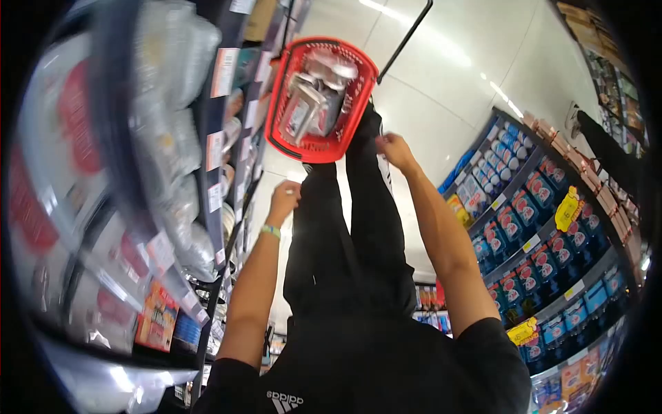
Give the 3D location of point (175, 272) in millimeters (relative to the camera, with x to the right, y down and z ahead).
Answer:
(-301, 137, 305)

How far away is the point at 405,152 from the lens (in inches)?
18.09

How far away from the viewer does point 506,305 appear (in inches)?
24.43

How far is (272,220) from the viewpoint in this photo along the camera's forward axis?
1.580ft

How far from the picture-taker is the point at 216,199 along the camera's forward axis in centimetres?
49.8

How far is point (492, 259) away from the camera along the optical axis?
822mm

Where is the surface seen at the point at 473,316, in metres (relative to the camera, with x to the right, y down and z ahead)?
(0.191, 0.158, 0.209)

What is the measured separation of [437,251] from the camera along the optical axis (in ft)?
1.12

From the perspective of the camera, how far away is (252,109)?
22.98 inches

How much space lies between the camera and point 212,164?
41.8cm

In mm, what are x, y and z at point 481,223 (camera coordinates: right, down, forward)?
(811, 123, 941)

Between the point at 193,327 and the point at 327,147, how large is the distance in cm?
90.5

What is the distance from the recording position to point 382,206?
571 mm
